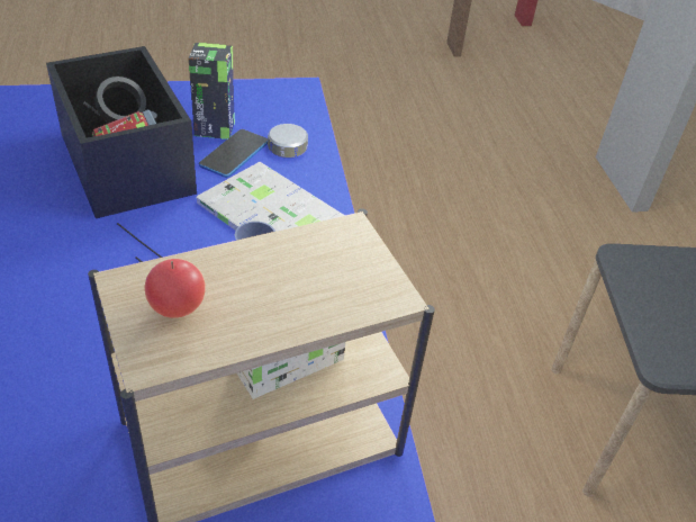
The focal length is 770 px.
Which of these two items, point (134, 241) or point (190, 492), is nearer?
point (190, 492)

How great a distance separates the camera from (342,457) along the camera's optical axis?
42.18 inches

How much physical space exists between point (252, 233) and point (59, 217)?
1.260ft

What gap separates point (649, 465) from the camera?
197.6cm

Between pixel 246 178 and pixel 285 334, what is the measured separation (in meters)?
0.726

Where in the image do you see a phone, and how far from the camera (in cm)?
(233, 153), 159.4 cm

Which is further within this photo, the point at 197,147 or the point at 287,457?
the point at 197,147

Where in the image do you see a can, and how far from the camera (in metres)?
(288, 141), 1.594 metres

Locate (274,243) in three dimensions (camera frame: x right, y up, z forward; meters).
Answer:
(-0.092, 0.022, 0.962)

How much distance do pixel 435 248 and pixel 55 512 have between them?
5.619 feet

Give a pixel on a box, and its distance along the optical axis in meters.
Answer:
[211, 90], 1.564 meters

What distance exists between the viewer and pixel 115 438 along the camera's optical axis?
1085 mm

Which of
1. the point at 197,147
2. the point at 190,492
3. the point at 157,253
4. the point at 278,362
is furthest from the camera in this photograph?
the point at 197,147

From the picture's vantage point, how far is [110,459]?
1059 mm

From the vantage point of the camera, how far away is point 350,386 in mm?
985

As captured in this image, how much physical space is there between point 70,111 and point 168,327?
27.68 inches

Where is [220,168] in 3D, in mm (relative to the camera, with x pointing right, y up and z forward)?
(-259, 189, 1554)

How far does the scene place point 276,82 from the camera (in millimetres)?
1830

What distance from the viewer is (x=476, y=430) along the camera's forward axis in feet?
6.604

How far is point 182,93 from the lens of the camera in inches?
69.49
